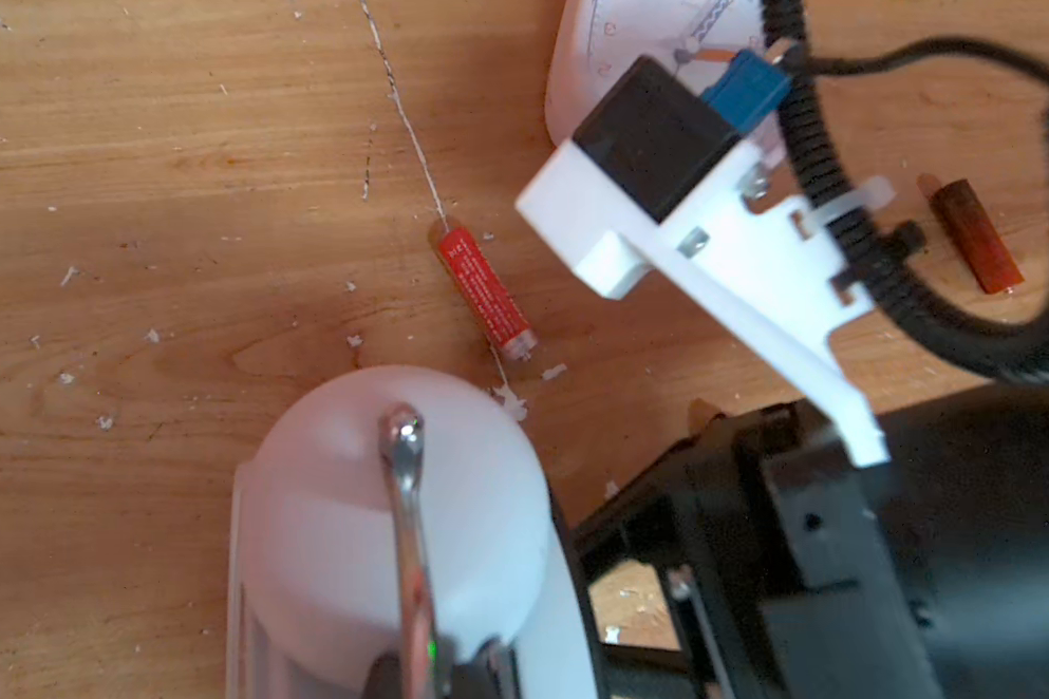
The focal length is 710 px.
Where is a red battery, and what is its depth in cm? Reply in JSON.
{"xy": [485, 294], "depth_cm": 24.5}
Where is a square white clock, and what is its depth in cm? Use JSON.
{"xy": [638, 3], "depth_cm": 27.2}
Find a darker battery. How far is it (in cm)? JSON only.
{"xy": [974, 235], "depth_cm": 30.7}
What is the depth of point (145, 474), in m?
0.21
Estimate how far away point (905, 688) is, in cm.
11.9
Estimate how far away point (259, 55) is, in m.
0.27
